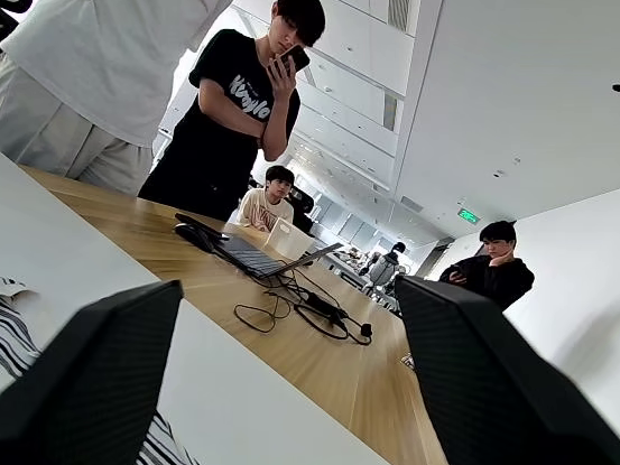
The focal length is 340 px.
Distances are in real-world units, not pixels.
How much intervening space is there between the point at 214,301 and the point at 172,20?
685mm

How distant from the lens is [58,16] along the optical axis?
2.320 ft

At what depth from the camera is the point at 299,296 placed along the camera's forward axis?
0.967 m

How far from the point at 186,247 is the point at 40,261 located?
0.425m

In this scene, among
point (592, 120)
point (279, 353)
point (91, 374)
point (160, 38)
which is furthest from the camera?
point (592, 120)

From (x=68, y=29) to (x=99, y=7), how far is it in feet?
0.260

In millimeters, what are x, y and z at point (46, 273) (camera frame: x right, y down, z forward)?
(-280, 44, 355)

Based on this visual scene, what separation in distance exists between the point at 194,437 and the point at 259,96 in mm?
1081

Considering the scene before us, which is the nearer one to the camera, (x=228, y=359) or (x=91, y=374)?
(x=91, y=374)

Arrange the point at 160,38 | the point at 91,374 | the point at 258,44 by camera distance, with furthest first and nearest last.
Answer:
the point at 258,44, the point at 160,38, the point at 91,374

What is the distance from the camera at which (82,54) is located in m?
0.735

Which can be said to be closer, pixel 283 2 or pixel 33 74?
pixel 33 74

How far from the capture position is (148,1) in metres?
0.775

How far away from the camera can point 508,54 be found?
2052mm

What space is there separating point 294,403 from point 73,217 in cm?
43.8

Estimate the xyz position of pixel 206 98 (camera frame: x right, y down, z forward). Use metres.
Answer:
(-0.325, -0.422, 1.084)

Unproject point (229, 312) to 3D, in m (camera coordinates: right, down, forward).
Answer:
(-0.143, 0.141, 0.592)

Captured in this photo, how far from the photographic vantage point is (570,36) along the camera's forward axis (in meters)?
1.747

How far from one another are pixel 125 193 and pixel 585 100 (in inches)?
95.28

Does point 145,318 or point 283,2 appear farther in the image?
point 283,2

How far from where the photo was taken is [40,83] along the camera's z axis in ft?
2.333

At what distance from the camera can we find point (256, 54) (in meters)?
1.127

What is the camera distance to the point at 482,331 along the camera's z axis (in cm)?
6.4
